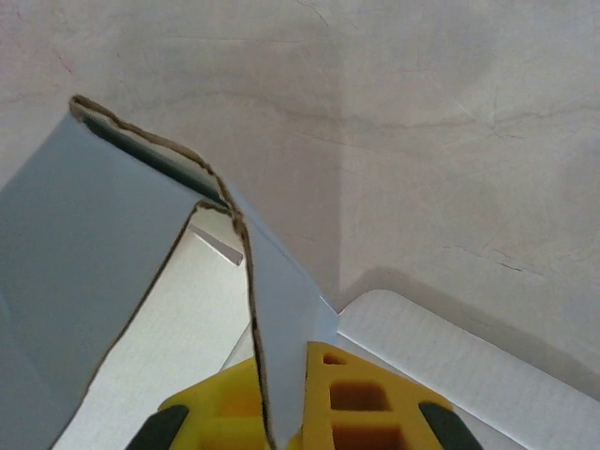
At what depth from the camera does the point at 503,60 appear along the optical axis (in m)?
0.20

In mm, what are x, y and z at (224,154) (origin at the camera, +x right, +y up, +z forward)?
(-41, 42, 213)

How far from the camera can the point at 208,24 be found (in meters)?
0.26

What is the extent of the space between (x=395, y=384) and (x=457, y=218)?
0.12m

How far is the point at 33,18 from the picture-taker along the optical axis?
313mm

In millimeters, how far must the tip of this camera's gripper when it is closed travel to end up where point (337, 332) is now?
71

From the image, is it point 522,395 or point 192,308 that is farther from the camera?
point 192,308

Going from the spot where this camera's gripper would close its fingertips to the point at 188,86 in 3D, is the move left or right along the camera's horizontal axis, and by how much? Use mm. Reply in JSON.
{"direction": "left", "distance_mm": 71}

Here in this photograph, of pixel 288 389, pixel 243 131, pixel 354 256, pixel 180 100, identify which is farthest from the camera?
pixel 180 100

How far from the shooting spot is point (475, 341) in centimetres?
14.9

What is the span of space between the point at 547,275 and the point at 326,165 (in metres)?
0.11

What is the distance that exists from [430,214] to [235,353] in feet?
0.36

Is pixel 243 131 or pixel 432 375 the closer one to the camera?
pixel 432 375

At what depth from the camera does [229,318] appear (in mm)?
175

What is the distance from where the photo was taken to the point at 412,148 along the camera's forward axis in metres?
0.19

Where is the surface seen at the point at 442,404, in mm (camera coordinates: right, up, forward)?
(25, -30, 62)

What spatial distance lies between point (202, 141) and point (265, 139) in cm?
4.0

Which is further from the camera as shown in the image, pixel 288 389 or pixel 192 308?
pixel 192 308

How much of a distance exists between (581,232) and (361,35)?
16.0 cm

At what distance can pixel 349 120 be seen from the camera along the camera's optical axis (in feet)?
0.67

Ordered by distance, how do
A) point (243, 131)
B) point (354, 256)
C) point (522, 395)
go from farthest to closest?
point (243, 131), point (354, 256), point (522, 395)

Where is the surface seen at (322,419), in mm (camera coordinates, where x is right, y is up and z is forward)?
(4, -31, 58)

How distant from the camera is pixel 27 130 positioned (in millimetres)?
260

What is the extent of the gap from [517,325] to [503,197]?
0.06 m

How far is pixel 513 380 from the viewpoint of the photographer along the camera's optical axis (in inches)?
5.55

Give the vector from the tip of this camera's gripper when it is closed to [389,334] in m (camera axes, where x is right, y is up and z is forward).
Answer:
(0.039, -0.011, 0.064)

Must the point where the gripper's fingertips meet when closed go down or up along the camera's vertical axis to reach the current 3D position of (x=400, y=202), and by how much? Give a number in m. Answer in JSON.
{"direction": "up", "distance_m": 0.047}
